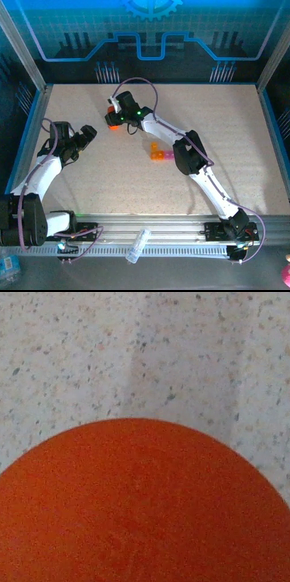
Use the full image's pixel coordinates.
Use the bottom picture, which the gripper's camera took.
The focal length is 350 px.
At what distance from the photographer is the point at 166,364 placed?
186mm

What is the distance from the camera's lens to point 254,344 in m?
0.181

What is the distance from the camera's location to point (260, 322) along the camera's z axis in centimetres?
18.5

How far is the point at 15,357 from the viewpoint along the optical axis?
0.208 m

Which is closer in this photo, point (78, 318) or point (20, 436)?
point (20, 436)

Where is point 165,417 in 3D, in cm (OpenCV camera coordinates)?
(1.0, -1.0, 17.5)

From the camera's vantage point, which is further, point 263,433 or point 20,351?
point 20,351

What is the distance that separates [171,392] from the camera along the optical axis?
0.180 metres

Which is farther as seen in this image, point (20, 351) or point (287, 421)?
point (20, 351)

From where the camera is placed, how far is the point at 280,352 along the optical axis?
6.93 inches

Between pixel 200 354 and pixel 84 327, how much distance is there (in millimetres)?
73

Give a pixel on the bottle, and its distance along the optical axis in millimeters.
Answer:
(132, 531), 54 millimeters

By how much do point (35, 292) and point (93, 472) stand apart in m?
0.207

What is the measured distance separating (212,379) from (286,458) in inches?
2.06

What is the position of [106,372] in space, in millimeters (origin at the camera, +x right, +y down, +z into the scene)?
(-22, -36, 191)

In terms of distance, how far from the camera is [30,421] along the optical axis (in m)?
0.189

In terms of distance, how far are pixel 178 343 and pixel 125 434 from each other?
0.140 metres

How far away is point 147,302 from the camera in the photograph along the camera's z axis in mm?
203
